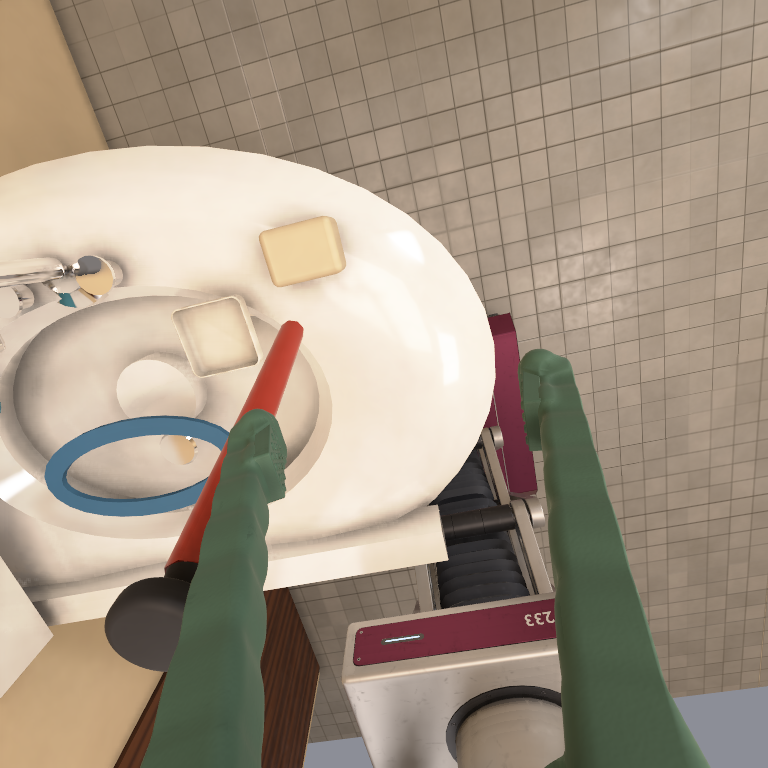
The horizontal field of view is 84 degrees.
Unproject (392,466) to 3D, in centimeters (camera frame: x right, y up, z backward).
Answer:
(1.2, -11.2, -57.5)

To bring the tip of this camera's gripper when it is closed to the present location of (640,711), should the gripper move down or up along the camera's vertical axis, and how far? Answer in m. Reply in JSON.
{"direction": "down", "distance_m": 0.029}

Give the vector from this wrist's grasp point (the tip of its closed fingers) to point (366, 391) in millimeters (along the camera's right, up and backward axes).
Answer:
(-28, 0, -376)

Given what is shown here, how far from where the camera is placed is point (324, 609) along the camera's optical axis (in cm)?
185.9

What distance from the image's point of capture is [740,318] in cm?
138.0

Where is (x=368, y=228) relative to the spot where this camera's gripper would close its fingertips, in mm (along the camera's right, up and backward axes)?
(-23, 188, -313)

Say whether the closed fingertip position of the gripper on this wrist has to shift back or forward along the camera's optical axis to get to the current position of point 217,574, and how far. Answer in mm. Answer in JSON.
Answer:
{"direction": "back", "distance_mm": 84}

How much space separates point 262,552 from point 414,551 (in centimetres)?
52.0

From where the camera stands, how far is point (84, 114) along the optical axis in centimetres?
118.5

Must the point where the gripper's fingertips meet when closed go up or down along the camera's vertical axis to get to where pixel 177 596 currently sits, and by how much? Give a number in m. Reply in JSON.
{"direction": "down", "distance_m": 0.058}

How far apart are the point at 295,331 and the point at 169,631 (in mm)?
239

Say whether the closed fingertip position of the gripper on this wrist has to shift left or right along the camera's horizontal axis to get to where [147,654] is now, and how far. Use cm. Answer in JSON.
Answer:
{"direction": "left", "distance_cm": 8.4}

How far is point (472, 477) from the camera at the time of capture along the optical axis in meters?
0.97

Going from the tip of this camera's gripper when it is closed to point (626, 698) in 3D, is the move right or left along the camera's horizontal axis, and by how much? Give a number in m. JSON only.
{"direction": "right", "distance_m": 0.024}

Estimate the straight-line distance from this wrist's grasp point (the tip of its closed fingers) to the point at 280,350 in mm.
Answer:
161

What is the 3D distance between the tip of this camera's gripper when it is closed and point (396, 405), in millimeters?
374

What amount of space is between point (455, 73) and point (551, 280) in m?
0.66

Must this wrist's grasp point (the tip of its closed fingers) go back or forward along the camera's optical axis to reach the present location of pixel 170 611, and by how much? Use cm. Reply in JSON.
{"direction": "back", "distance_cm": 4.1}

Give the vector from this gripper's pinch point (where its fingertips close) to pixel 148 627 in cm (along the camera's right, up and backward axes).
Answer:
(-8.1, -6.8, 3.9)

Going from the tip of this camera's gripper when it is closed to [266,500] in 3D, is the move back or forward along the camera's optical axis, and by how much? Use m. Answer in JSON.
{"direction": "back", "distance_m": 0.034}
